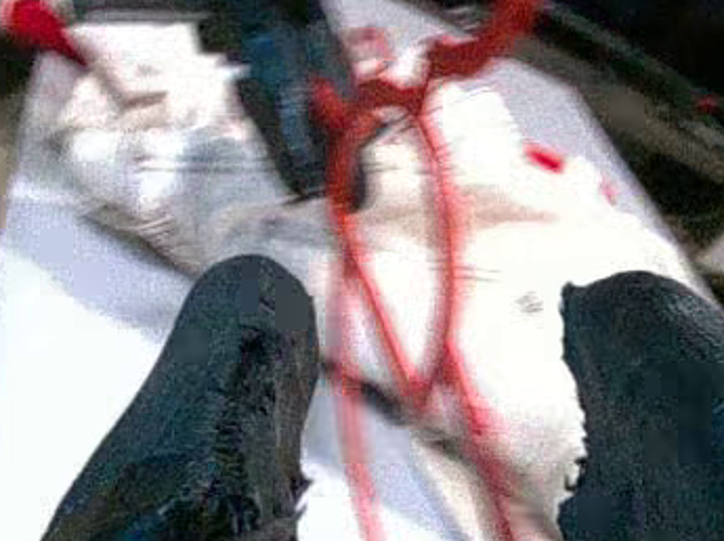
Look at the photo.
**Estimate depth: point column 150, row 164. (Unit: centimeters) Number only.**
42.2

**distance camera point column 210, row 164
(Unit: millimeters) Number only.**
421

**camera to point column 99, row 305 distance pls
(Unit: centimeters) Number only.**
42.7

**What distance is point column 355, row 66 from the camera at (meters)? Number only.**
0.260

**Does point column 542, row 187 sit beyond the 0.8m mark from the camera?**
nope

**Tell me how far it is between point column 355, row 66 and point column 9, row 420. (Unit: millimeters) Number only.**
215

